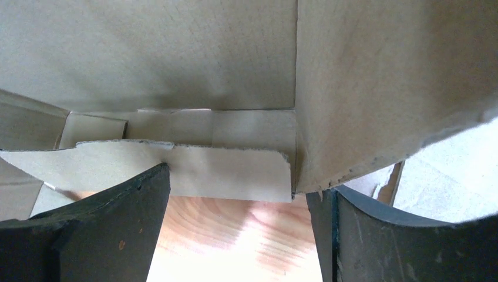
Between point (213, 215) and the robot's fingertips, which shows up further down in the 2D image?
point (213, 215)
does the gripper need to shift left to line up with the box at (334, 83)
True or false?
false
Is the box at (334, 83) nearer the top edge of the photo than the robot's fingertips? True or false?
true
